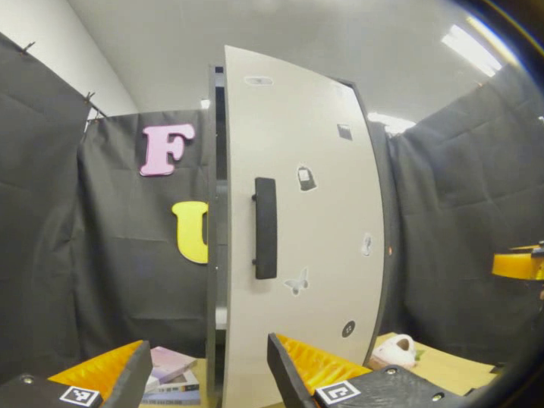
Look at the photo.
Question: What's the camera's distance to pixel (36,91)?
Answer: 0.544 m

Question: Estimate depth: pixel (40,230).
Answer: 0.614 m

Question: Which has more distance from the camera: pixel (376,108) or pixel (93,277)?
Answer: pixel (376,108)

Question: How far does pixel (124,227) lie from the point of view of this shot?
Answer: 0.911 m

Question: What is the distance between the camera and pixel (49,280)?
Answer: 0.606 m

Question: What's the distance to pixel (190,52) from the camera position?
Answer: 1.916 m

